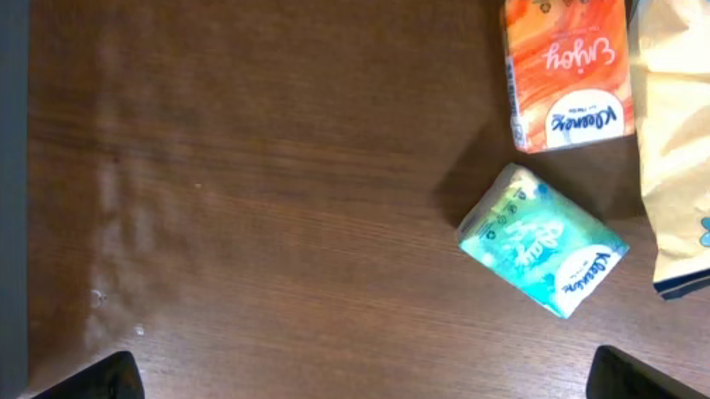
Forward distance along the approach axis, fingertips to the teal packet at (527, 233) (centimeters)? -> About 13.6 centimetres
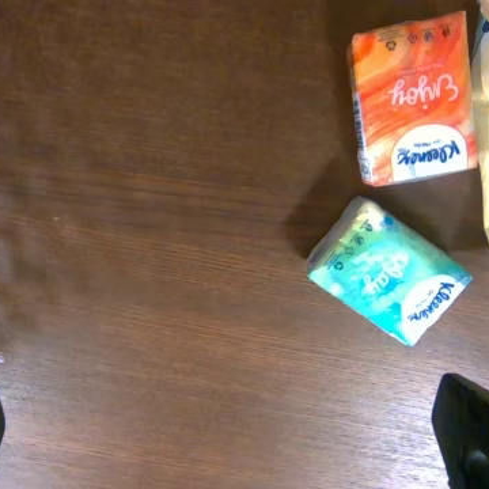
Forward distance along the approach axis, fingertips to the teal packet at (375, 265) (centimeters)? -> About 13.6 centimetres
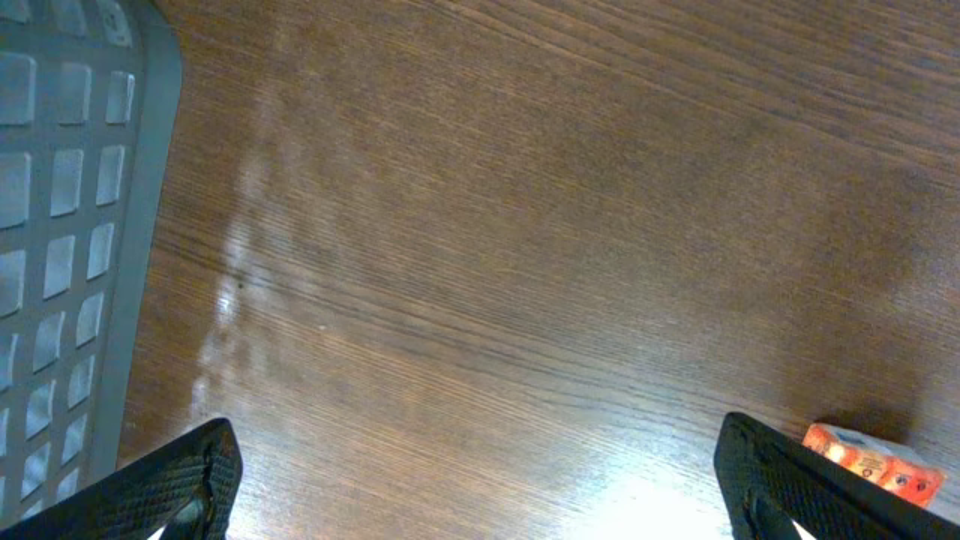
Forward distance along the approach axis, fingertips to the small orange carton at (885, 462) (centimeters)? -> About 9.7 centimetres
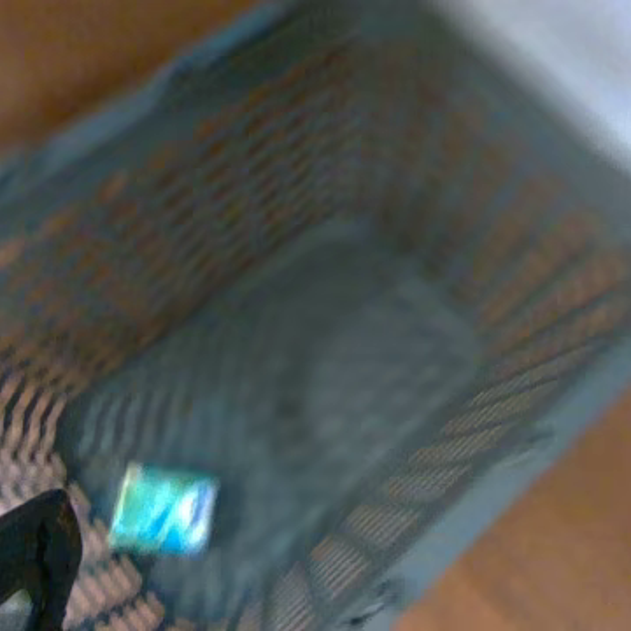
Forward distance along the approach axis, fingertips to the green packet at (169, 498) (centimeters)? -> About 27.2 centimetres
